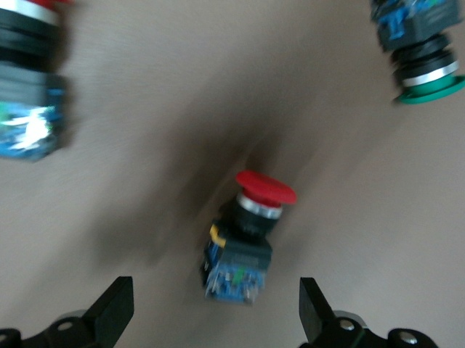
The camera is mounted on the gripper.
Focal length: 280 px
> How far is the red button @ (262,188) from the fingertips, broken down into sideways, up-down and forward-back?
(A) 2.6 centimetres right / 5.5 centimetres down / 0.4 centimetres forward
(B) 2.6 centimetres left / 5.5 centimetres up / 0.4 centimetres forward
(C) 2.6 centimetres right / 5.5 centimetres up / 0.4 centimetres forward
(D) 2.6 centimetres left / 5.5 centimetres down / 0.4 centimetres forward
(C) 2.6 centimetres right / 5.5 centimetres up / 0.4 centimetres forward
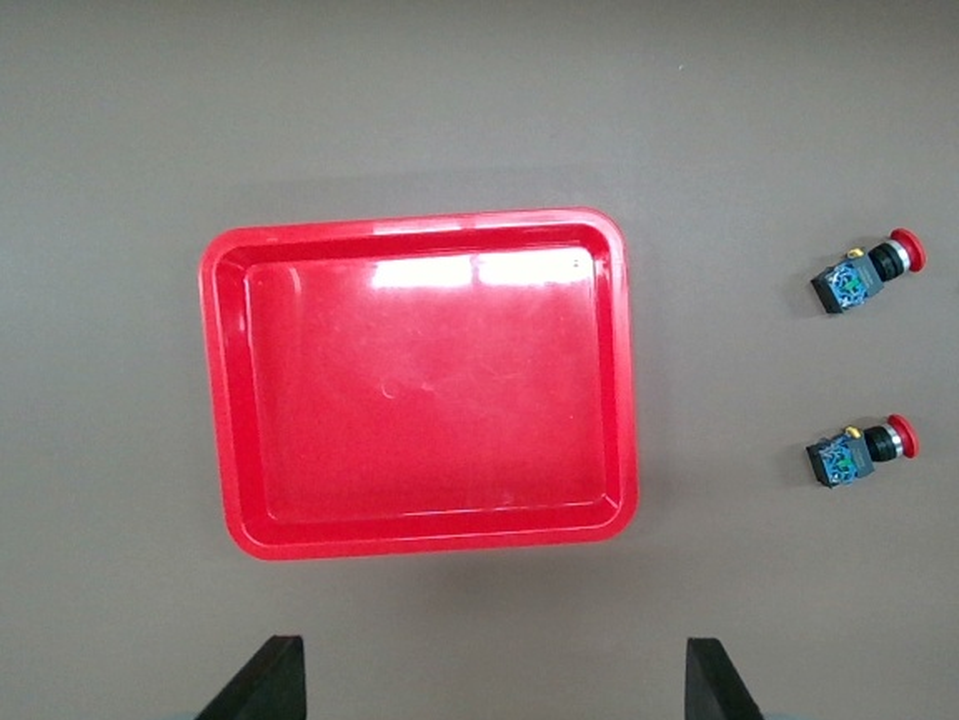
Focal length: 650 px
> How far is the red tray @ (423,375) from the fingertips, broken down into sideways, up-down and forward-back?
(A) 8.5 centimetres right / 5.5 centimetres down / 37.9 centimetres forward
(B) 8.5 centimetres right / 5.5 centimetres up / 37.9 centimetres forward
(C) 8.5 centimetres left / 5.5 centimetres up / 37.9 centimetres forward
(D) 8.5 centimetres left / 5.5 centimetres down / 37.9 centimetres forward
(C) 8.5 centimetres left / 5.5 centimetres up / 37.9 centimetres forward
